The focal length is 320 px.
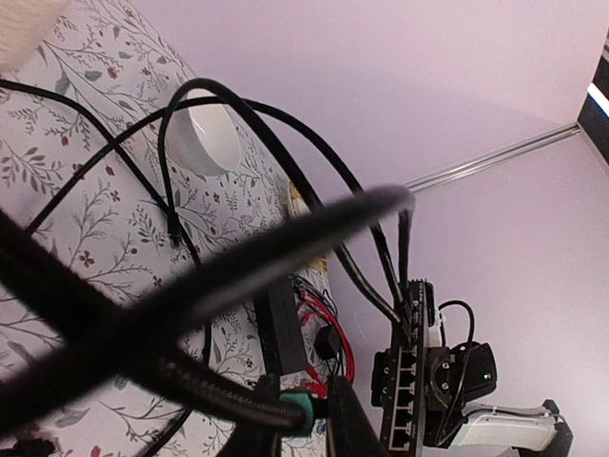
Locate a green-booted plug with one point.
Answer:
(307,407)

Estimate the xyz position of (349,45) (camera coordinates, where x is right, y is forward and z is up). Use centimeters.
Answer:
(8.7, 52.4, 32.4)

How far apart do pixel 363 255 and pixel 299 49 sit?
60.8 centimetres

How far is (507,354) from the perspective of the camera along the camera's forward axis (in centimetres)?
66.5

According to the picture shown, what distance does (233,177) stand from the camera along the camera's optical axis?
542 millimetres

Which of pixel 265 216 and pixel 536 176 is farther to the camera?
pixel 536 176

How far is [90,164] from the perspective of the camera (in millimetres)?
254

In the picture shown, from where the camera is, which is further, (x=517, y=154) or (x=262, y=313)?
(x=517, y=154)

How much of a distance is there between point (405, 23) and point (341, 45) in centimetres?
12.8

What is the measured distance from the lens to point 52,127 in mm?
217

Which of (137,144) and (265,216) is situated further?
(265,216)

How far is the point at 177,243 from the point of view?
1.136ft

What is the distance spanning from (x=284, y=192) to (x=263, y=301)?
0.372 metres

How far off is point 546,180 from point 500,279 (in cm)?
35.3

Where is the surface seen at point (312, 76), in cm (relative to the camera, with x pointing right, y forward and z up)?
(2.1, 57.7, 28.1)

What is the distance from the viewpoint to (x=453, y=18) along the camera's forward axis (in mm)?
481

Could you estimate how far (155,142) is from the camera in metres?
0.361

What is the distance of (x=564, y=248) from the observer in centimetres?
69.6
